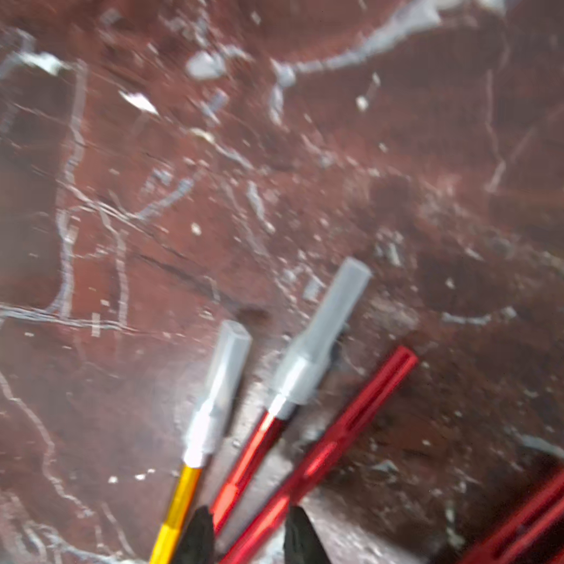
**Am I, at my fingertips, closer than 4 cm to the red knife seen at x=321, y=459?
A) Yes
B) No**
A

